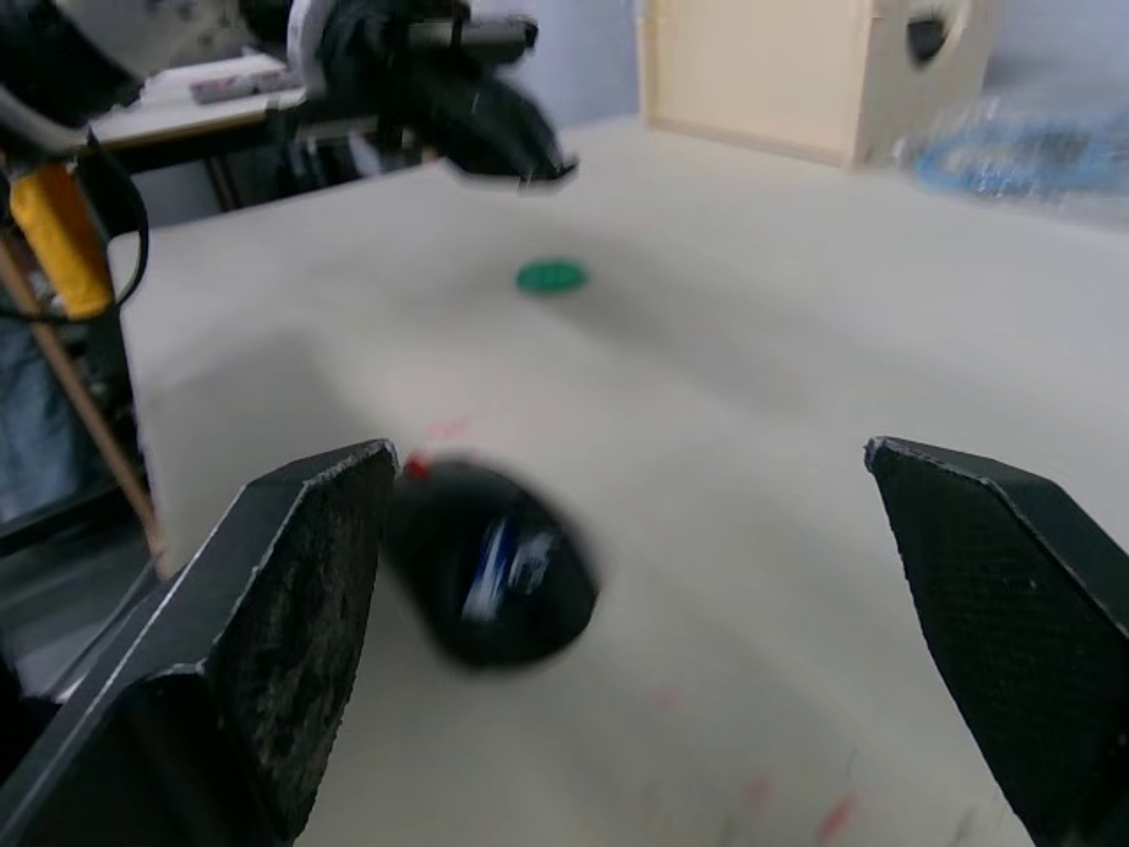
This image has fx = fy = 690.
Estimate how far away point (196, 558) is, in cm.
6.4
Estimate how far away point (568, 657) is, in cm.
22.3
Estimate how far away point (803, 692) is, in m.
0.20
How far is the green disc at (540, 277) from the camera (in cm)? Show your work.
Real size: about 5.0 cm
Endpoints: (515, 277), (588, 277)
Size in pixels = 588 - 515 = 73 px
Distance = focal length * real size / size in pixels = 690 * 5.0 / 73 = 47.3 cm
